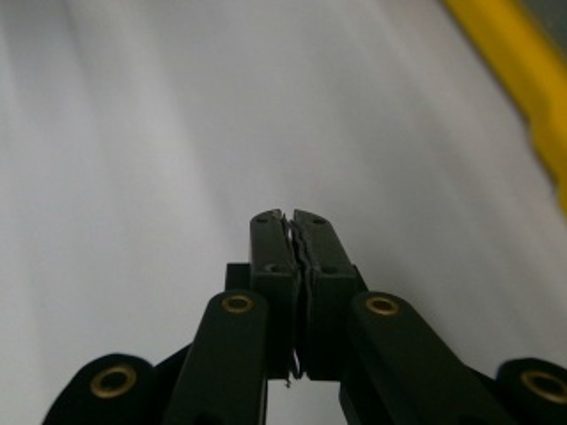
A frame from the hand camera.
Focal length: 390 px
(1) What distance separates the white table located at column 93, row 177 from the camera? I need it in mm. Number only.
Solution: 184
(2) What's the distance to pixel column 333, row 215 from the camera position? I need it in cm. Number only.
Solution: 16.8
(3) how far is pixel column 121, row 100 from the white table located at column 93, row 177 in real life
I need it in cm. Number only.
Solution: 4.5
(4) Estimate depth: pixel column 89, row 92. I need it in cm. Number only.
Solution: 19.9
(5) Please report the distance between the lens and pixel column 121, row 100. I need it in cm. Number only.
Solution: 19.5
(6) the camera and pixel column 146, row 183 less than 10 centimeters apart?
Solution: no
